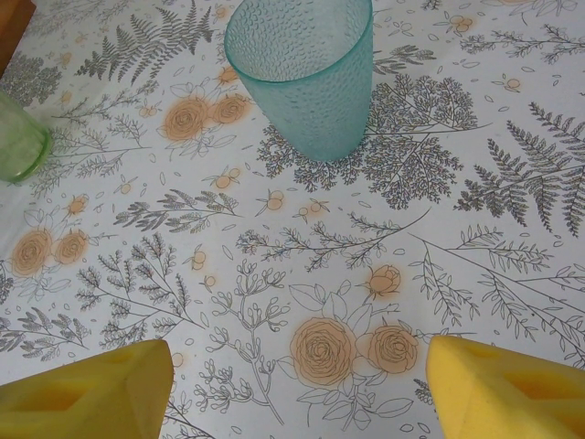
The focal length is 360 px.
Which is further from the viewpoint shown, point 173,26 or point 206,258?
point 173,26

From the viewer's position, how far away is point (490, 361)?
7.4cm

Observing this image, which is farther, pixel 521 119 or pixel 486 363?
pixel 521 119

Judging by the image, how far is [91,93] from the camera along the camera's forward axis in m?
0.35

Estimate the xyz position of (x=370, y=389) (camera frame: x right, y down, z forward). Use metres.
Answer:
(0.042, 0.096, 0.200)

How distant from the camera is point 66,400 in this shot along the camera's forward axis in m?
0.07

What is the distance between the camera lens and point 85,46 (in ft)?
1.26

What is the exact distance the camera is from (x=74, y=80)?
36.8 centimetres

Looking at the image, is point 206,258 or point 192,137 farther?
point 192,137

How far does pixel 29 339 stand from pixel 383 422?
26.3 centimetres

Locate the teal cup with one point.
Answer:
(306, 74)

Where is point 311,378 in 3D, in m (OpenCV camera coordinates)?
(0.009, 0.094, 0.210)

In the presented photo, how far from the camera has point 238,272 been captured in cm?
24.5

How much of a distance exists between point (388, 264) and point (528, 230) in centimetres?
8.3

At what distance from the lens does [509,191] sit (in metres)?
0.22

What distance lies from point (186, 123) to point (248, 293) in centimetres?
15.9

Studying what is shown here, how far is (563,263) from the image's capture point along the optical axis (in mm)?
197

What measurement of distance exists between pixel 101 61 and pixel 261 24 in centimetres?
25.1
